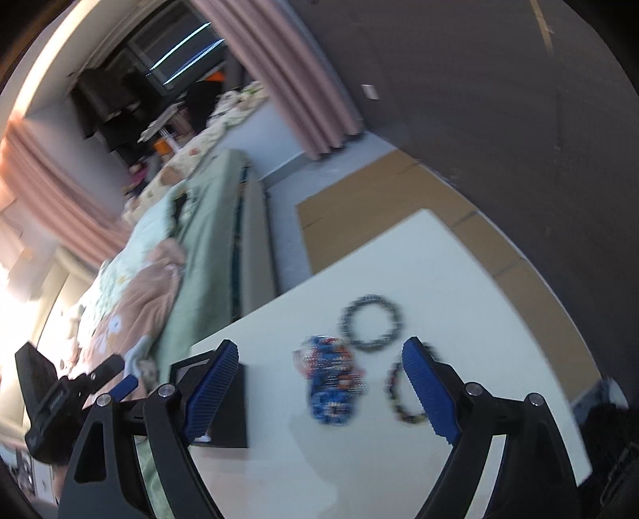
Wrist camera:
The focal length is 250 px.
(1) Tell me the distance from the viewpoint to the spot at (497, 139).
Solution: ~43.6 centimeters.
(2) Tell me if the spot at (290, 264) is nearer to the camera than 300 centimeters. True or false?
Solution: True.
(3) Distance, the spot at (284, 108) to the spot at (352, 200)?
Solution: ~73.1 centimeters.
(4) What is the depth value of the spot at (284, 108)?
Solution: ~121.5 centimeters.
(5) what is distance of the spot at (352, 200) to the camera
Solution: ~115.8 centimeters.
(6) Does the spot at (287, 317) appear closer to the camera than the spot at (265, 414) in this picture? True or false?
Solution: False.
